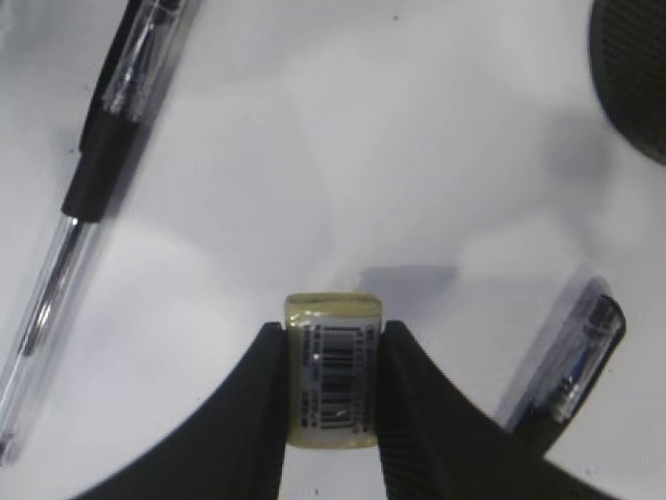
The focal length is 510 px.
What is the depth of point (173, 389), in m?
0.15
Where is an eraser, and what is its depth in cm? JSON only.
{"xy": [333, 380], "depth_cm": 10.8}
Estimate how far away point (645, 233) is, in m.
0.15
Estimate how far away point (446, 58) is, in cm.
14.0
